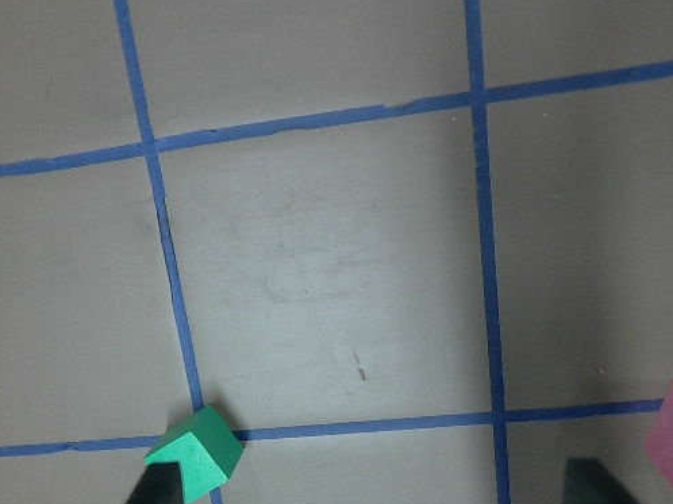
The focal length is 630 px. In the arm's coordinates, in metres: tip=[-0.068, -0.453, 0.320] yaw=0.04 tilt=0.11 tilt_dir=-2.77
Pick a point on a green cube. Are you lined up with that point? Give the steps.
Green cube: pixel (200, 443)
Spot straight below the gripper: (398, 265)
Gap right in the picture: about -0.143 m
Gap up in the picture: about -0.127 m
Picture right, in the arm's axes = (cos(yaw), sin(yaw)) = (cos(0.04), sin(0.04)) = (0.999, 0.040)
Picture up, in the arm's axes = (-sin(yaw), cos(yaw)) = (-0.040, 0.999)
Move = gap right * picture right + gap up * picture up = -0.143 * (0.999, 0.040) + (-0.127) * (-0.040, 0.999) = (-0.138, -0.133) m
Goal = tip + move = (-0.068, -0.453) + (-0.138, -0.133) = (-0.206, -0.586) m
Length of the move = sqrt((-0.138)^2 + (-0.133)^2) = 0.192 m
Lined up (within 0.02 m)? 0.192 >= 0.02, so no
